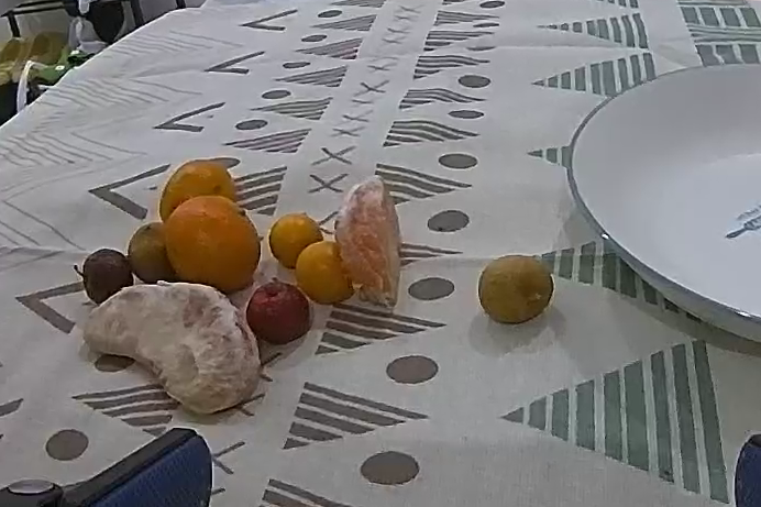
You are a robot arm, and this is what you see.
- If you traced a finger across the picture starting from its left side, would it hit the small red fruit at pixel (277, 311) after the yellow-green fruit at pixel (515, 286)?
- no
- Told to pick the object farther left in the photo, which should the robot choose: the small red fruit at pixel (277, 311) or the yellow-green fruit at pixel (515, 286)?
- the small red fruit
